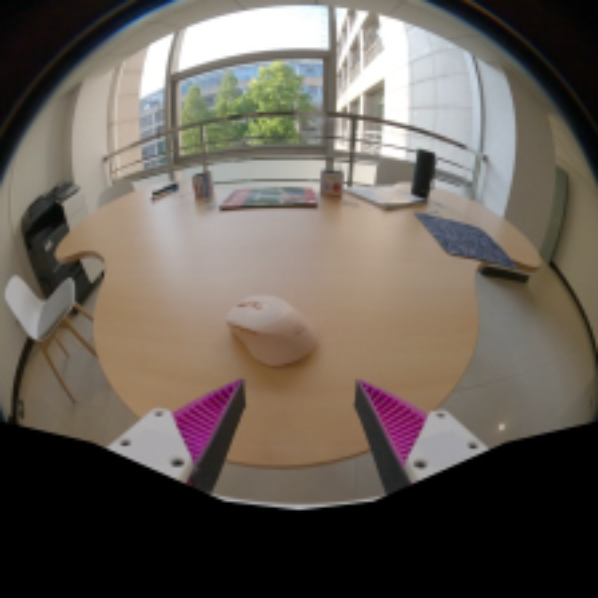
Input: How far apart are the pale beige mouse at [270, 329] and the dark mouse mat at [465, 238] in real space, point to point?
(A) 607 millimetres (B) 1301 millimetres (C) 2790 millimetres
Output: A
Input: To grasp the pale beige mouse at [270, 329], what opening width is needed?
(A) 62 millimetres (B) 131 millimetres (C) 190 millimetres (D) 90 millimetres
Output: D
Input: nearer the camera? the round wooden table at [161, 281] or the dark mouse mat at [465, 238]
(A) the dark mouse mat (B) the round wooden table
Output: B
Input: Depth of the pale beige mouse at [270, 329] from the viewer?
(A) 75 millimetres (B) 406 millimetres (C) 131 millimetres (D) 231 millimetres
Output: D
